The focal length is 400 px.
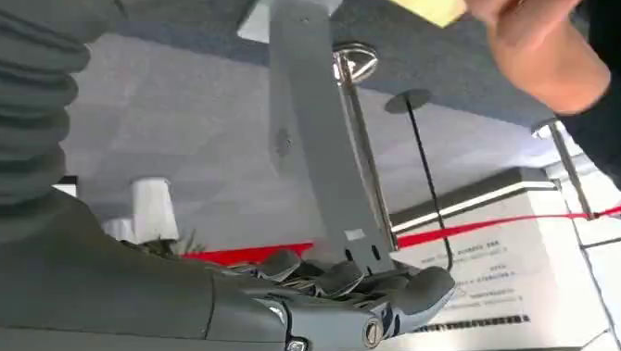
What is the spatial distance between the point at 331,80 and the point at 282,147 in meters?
0.293

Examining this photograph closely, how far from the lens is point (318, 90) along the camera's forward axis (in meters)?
1.368

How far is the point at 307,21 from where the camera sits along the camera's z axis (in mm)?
1454

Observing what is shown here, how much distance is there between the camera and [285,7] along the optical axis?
1.438m

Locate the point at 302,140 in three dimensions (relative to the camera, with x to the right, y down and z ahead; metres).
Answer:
(-0.023, -0.110, 1.274)

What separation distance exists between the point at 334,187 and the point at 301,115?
256mm

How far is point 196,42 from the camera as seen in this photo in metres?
1.690

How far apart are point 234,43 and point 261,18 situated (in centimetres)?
27.3

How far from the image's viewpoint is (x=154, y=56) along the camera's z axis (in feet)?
5.660

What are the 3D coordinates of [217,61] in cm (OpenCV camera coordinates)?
(-41.8, -51.5, 185.1)

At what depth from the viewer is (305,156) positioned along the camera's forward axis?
4.132 ft

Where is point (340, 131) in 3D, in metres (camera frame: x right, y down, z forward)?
(0.103, -0.148, 1.347)

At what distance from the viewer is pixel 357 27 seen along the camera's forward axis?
5.768 ft

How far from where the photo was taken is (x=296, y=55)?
1385 millimetres

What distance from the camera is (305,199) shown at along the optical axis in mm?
1287
